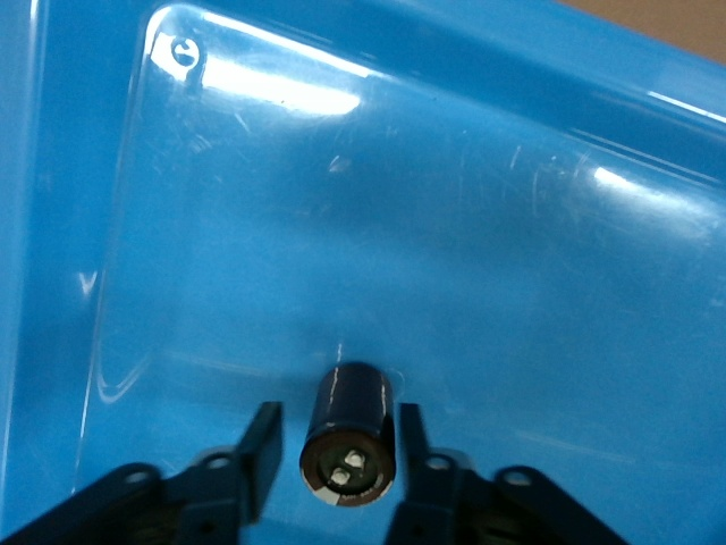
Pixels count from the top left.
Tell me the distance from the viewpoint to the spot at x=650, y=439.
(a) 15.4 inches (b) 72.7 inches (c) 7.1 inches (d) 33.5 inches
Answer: (c) 7.1 inches
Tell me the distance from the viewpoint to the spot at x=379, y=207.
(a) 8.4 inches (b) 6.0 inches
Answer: (b) 6.0 inches
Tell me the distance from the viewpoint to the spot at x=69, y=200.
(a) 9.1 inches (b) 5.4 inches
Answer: (b) 5.4 inches
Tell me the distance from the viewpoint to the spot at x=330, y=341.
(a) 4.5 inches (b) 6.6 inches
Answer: (b) 6.6 inches
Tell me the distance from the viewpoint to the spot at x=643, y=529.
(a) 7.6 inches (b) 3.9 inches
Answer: (a) 7.6 inches
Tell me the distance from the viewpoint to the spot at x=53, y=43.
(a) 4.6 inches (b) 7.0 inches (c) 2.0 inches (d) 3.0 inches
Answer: (a) 4.6 inches
